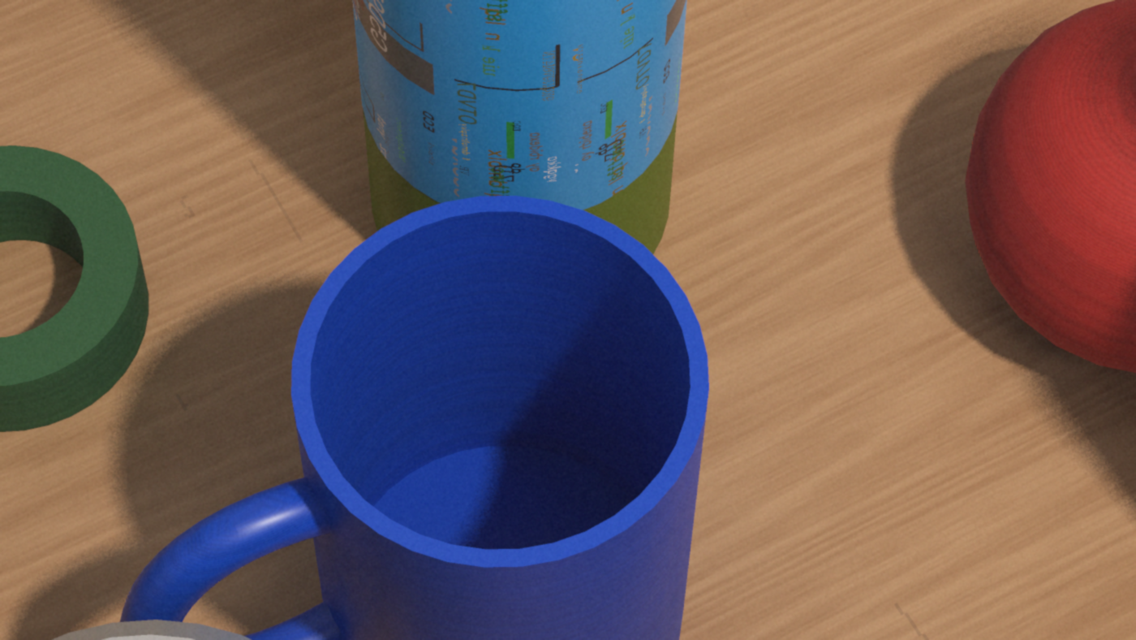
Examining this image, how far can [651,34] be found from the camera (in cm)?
51.7

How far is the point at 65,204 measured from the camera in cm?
57.8

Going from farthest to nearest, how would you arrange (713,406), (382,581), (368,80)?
(713,406) > (368,80) > (382,581)

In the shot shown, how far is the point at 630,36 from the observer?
51.1cm

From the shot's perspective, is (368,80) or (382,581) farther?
(368,80)

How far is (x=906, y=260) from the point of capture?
59.6 centimetres

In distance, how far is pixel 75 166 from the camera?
0.582 metres

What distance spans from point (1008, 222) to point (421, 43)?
116 mm

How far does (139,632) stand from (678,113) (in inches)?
8.32

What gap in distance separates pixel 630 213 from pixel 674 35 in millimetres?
48

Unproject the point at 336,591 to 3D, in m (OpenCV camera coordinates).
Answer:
(-0.039, 0.046, 0.511)

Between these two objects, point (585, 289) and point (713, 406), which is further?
point (713, 406)

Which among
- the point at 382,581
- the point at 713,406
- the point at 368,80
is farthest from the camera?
the point at 713,406

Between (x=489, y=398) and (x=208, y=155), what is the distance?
9.1 cm

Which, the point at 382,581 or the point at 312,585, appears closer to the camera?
the point at 382,581

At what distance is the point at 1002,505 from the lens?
57.1 centimetres

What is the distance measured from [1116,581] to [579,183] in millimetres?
126

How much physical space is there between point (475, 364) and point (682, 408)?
0.055m

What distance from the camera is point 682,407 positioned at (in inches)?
19.66

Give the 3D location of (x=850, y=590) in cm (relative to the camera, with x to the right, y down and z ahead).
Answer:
(5.3, 5.1, 56.2)

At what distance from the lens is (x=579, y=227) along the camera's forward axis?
0.493 m

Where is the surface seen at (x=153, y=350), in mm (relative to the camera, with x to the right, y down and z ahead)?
(-80, 6, 584)

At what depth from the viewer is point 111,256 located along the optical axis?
572mm
